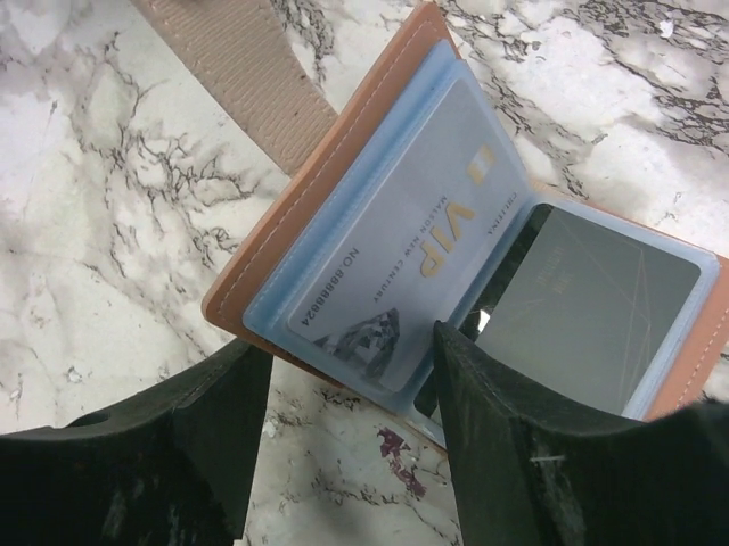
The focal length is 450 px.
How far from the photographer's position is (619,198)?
6.41 inches

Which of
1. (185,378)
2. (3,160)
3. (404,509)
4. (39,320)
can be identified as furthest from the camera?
(3,160)

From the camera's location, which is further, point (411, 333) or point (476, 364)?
point (411, 333)

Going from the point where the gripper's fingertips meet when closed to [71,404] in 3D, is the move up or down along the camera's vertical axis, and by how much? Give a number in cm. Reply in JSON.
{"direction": "down", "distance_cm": 3.5}

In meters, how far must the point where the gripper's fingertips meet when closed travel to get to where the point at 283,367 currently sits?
0.039

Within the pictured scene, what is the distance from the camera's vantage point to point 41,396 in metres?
0.193

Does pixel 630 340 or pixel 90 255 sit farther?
pixel 90 255

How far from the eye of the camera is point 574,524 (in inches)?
2.09

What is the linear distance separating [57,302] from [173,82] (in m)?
0.124

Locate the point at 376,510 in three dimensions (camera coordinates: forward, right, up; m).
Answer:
(0.150, 0.003, -0.079)

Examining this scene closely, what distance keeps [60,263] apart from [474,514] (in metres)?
0.216

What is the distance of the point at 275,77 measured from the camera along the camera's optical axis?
96 millimetres

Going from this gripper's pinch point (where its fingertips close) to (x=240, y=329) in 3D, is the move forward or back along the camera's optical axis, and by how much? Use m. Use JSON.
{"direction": "back", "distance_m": 0.037}

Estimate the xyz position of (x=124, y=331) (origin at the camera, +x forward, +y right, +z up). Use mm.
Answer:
(193, -106, -24)

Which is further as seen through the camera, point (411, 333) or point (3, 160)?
point (3, 160)

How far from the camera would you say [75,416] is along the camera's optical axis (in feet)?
0.612

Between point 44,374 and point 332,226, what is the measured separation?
166 mm

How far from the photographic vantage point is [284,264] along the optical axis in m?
0.111

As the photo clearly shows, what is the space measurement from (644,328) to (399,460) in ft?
0.295

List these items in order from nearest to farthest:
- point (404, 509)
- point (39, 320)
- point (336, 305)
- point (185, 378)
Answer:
1. point (185, 378)
2. point (336, 305)
3. point (404, 509)
4. point (39, 320)

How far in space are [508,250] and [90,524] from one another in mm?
136

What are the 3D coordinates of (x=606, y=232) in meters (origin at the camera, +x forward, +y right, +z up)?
(0.148, 0.080, 0.015)

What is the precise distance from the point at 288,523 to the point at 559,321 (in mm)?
116

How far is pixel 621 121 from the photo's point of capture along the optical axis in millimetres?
171

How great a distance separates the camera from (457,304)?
0.486ft

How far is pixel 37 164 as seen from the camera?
236mm

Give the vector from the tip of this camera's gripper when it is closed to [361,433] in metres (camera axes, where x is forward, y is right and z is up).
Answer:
(0.010, 0.004, -0.037)
